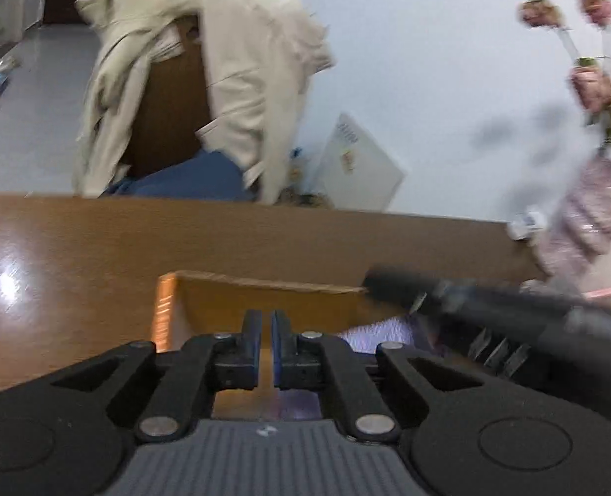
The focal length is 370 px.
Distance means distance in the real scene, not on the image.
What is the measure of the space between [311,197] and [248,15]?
2.816 ft

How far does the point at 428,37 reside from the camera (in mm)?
941

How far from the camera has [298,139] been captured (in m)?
1.651

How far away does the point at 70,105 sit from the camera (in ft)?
5.879

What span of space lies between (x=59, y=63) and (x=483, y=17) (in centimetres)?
295.5

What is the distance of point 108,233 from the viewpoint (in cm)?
29.0

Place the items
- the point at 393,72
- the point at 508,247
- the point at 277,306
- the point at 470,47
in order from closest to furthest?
the point at 277,306, the point at 508,247, the point at 470,47, the point at 393,72

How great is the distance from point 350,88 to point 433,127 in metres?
0.463

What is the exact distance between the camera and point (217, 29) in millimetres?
680

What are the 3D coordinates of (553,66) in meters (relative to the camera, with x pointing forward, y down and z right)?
(0.616, -0.392, 0.574)

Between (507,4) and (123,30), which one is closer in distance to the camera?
(123,30)

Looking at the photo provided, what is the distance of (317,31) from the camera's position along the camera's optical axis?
29.77 inches

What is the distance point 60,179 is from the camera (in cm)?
134.8

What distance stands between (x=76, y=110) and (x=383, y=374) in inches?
91.42

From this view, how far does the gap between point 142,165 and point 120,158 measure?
0.187 ft

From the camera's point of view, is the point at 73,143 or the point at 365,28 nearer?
the point at 365,28

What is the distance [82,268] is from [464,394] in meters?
0.279

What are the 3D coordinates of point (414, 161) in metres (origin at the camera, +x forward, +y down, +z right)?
(1.044, -0.253, 0.326)

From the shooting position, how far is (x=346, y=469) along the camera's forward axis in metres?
0.050

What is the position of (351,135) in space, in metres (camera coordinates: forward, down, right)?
(1.285, -0.402, 0.171)

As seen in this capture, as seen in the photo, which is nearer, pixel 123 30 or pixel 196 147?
pixel 123 30

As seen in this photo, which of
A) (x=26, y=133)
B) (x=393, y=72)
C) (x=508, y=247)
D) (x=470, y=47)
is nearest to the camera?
(x=508, y=247)

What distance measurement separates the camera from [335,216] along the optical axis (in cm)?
44.1
